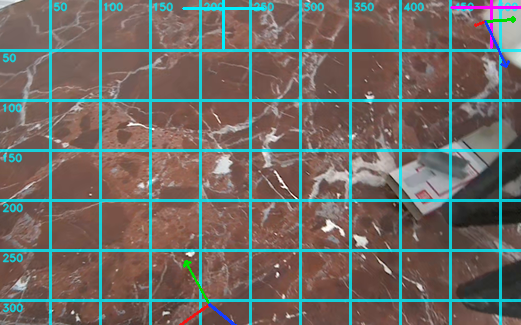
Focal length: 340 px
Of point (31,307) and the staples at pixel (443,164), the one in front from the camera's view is point (31,307).
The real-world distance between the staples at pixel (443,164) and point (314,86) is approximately 13.6 cm.
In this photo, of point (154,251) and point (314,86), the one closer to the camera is point (154,251).
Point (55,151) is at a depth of 30.3 cm.
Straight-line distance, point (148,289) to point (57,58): 28.0 cm.
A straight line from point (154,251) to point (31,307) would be 9.0 cm long.
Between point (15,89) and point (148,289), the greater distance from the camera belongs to point (15,89).
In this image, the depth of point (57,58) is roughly 37.4 cm.
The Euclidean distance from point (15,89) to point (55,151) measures 10.4 cm.
